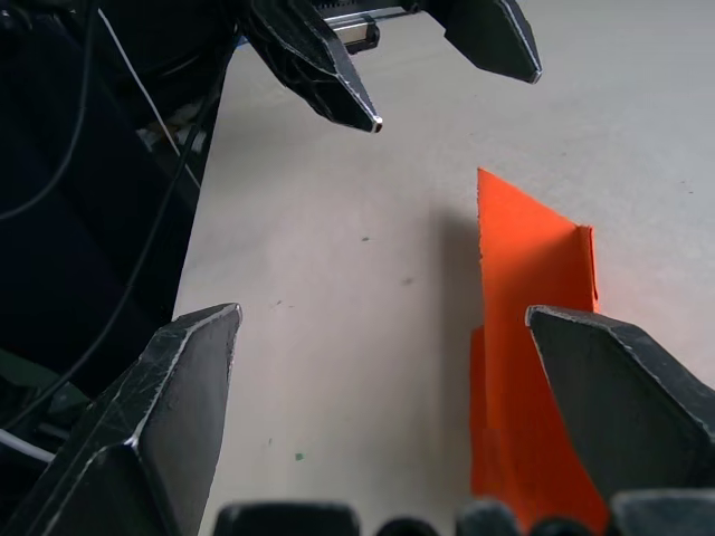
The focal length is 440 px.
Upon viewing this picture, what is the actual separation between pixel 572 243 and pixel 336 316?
10.3cm

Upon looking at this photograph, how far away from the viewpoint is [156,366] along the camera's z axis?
0.07 m

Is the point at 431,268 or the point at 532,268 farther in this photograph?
the point at 431,268

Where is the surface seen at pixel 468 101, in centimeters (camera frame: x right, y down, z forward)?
(7.1, -10.8, 28.4)

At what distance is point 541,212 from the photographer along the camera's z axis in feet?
0.59

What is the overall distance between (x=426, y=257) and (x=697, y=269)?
4.15 inches

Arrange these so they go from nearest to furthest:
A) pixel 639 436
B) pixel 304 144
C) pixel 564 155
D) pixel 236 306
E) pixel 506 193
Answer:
pixel 639 436, pixel 236 306, pixel 506 193, pixel 564 155, pixel 304 144

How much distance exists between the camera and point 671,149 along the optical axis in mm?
211

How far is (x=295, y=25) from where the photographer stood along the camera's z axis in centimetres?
15.1

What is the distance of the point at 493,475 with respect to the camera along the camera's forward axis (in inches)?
5.18

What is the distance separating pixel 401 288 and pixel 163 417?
0.463ft

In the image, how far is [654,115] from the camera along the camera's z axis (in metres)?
0.23

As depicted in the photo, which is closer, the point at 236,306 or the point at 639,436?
the point at 639,436

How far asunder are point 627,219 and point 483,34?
0.10 metres

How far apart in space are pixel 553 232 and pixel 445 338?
61 millimetres

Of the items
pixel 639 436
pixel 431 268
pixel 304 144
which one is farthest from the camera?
pixel 304 144

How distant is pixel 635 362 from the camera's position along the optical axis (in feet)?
0.22

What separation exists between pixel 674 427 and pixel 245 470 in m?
0.14

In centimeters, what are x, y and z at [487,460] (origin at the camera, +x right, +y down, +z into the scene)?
(4.0, 6.0, 13.5)

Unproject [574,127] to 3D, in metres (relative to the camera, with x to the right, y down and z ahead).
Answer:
(0.118, -0.077, 0.240)

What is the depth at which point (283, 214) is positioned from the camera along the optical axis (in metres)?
0.25

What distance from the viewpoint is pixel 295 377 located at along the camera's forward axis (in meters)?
0.18
